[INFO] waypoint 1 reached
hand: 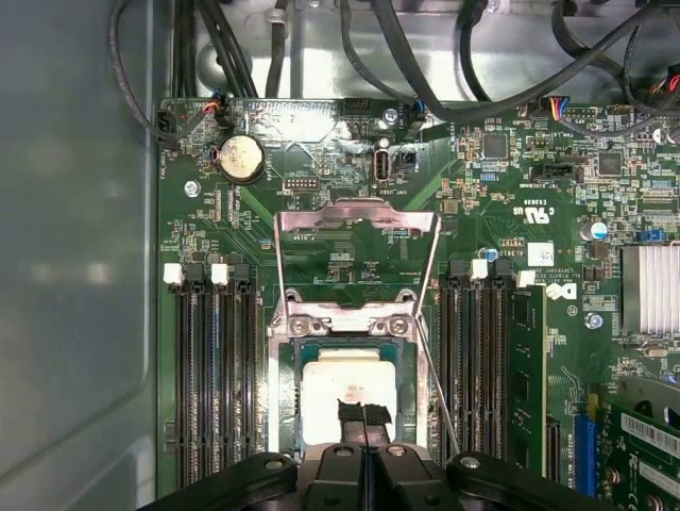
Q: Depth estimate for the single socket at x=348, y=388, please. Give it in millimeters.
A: 190
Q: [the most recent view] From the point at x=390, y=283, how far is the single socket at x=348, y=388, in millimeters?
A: 53
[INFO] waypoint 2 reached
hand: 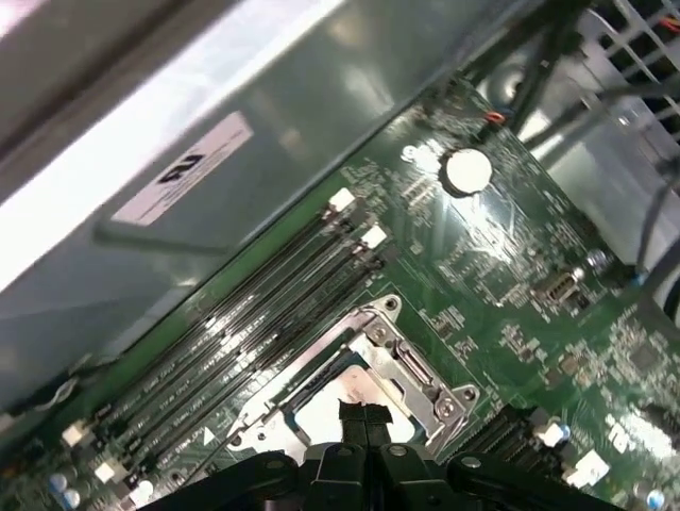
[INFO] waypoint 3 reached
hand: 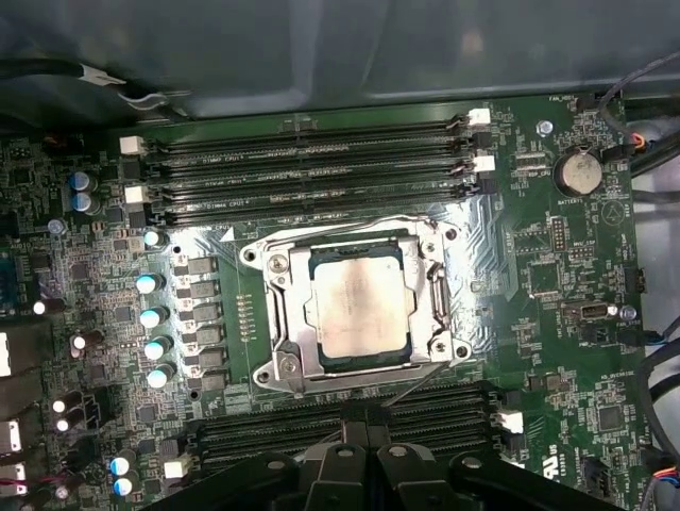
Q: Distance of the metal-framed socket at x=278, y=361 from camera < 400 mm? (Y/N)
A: Y.
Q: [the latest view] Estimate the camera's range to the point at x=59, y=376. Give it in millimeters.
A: 187
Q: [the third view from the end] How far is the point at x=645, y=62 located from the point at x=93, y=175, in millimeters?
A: 267
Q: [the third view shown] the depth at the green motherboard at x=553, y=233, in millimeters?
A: 208
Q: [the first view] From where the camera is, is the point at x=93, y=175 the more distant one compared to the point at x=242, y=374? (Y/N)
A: N.
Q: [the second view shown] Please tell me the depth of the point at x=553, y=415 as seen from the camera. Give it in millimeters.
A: 200
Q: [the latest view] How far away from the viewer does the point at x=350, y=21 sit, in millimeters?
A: 127
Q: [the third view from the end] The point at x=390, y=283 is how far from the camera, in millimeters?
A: 203
